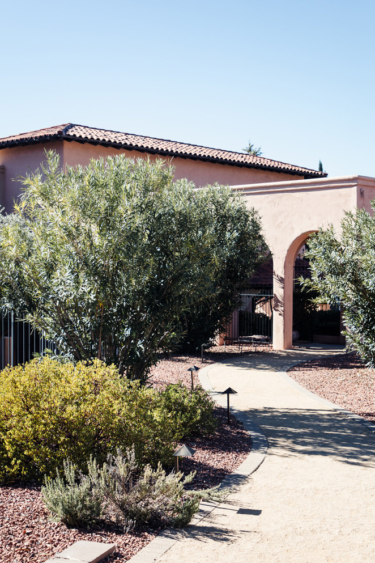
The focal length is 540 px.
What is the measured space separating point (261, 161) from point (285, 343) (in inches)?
526

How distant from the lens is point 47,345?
1020 centimetres

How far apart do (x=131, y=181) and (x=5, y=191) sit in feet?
57.0

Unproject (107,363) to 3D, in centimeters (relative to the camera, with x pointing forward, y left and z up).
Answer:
(799, 117, -120)

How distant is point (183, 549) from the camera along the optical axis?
173 inches

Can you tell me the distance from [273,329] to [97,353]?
10858mm

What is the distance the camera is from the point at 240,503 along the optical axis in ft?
17.9

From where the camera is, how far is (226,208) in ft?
50.5

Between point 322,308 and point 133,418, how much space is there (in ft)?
59.8

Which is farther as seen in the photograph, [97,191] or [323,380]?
[323,380]

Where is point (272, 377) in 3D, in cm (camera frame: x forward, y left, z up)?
(1293, -203, -227)

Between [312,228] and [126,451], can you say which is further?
[312,228]

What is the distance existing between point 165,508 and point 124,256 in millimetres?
3167

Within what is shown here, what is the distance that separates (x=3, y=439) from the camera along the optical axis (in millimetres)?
5720

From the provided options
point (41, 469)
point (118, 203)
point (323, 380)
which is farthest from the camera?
point (323, 380)

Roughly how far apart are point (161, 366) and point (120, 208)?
7.65 metres

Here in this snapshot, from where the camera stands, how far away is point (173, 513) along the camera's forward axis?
197 inches

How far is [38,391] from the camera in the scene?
5973 millimetres

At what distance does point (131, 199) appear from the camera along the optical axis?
7206 millimetres

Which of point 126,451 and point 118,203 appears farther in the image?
point 118,203

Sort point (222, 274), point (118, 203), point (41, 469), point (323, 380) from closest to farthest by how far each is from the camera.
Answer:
point (41, 469), point (118, 203), point (323, 380), point (222, 274)

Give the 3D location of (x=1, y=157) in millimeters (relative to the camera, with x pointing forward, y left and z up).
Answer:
(23590, 8070, 5361)

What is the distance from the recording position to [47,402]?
229 inches
